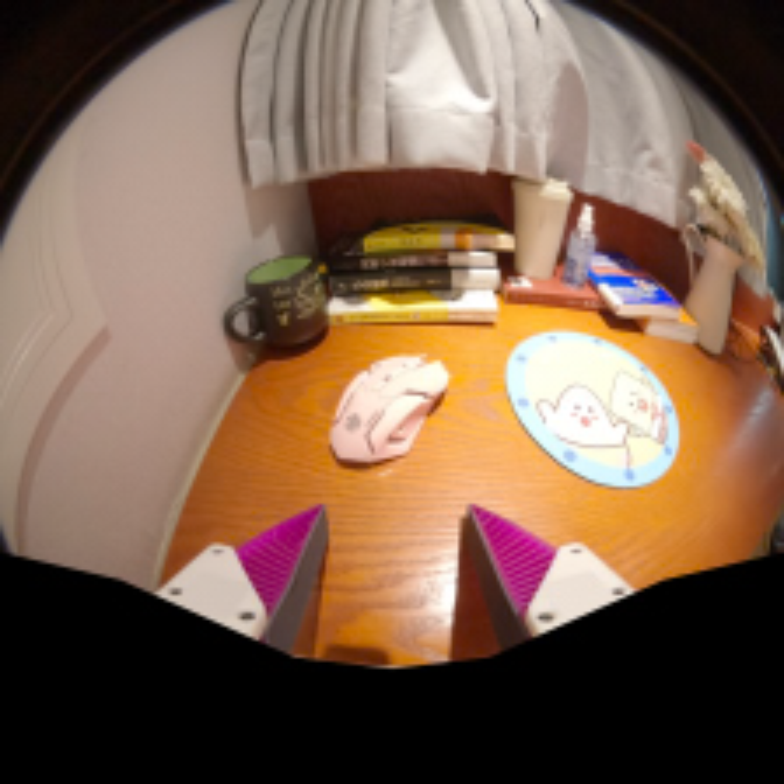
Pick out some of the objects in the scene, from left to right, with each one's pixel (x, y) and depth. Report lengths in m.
black mug: [285, 299], 0.293 m
book: [341, 260], 0.383 m
pink computer mouse: [379, 414], 0.227 m
book: [407, 306], 0.363 m
book: [425, 278], 0.368 m
book: [463, 236], 0.357 m
white cup: [540, 208], 0.324 m
book: [554, 292], 0.380 m
clear spray bottle: [582, 243], 0.334 m
round blue mat: [600, 411], 0.250 m
book: [628, 292], 0.335 m

